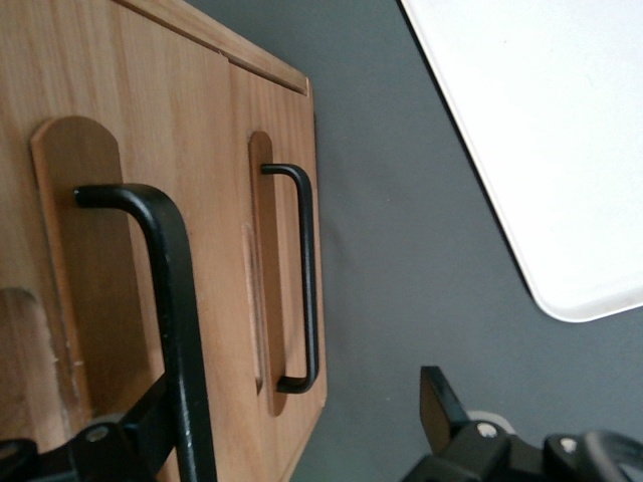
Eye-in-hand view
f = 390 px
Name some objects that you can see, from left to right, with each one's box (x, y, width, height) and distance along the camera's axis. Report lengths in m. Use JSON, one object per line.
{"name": "wooden cabinet", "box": [0, 0, 326, 481], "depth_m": 0.176}
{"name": "white tray", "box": [402, 0, 241, 322], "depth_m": 0.320}

